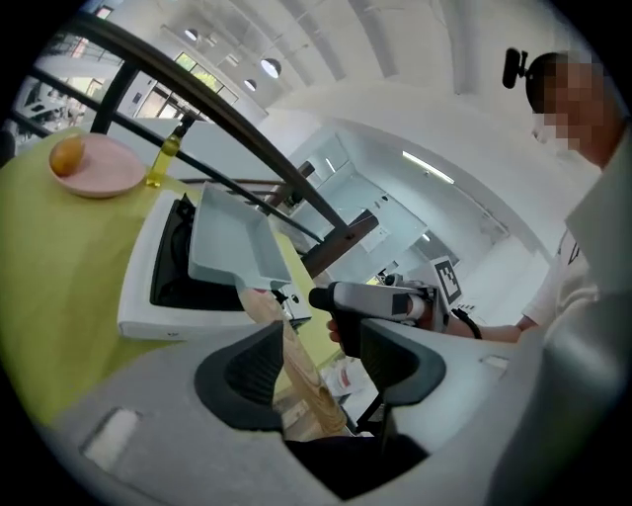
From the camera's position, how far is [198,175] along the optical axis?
1.407 m

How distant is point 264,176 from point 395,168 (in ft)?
8.985

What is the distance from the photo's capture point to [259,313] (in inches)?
5.94

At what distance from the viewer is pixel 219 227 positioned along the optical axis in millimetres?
243

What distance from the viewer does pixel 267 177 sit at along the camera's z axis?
6.519 feet

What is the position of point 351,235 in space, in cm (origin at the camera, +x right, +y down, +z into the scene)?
(31.0, -12.1, 141.1)

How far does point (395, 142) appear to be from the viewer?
1.482 meters

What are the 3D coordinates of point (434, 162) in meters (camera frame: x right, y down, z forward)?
(1.192, -0.889, 1.186)

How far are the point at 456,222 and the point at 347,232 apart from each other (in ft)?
8.385

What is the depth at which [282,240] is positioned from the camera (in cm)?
72.5

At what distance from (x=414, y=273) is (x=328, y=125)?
355.0cm

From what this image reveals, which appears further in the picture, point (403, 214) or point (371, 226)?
point (403, 214)

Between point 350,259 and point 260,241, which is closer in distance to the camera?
point 260,241

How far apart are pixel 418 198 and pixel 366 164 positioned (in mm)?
1591

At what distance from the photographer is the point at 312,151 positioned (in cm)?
299.6

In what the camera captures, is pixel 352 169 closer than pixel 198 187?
No

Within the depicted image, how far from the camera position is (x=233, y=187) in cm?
55.4

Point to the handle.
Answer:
(297,371)
